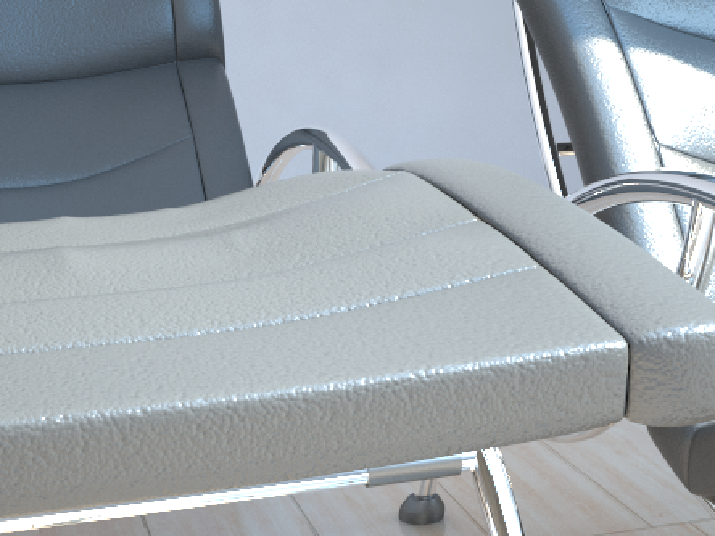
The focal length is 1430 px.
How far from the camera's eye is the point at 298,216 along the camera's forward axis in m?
0.97

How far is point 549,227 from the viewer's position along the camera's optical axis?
0.86m

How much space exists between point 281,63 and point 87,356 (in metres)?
3.61

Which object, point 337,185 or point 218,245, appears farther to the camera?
point 337,185

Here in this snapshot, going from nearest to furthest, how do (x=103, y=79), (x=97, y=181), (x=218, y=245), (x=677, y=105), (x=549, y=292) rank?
1. (x=549, y=292)
2. (x=218, y=245)
3. (x=677, y=105)
4. (x=97, y=181)
5. (x=103, y=79)

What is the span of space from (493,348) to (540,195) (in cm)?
29

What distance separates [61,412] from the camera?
61 cm

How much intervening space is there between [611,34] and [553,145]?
17 cm

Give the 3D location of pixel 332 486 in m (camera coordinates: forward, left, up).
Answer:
(1.28, 0.02, -0.20)

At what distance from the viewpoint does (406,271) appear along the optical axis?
0.81 metres

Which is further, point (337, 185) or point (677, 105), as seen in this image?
point (677, 105)

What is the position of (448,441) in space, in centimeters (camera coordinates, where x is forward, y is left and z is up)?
(66, -4, -8)

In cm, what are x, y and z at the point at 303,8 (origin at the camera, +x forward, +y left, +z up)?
(425, 16, 77)

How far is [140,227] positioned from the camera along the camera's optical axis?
1059 millimetres

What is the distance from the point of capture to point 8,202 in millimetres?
2041

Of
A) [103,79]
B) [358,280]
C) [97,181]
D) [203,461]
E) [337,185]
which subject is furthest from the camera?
[103,79]

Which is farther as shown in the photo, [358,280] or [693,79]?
[693,79]

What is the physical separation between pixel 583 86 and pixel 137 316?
1.01 m

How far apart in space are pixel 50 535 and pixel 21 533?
50 millimetres

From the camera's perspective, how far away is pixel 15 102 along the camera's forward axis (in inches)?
87.5

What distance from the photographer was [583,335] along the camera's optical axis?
683 millimetres

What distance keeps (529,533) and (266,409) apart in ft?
5.40

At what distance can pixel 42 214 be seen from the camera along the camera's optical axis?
2027 mm
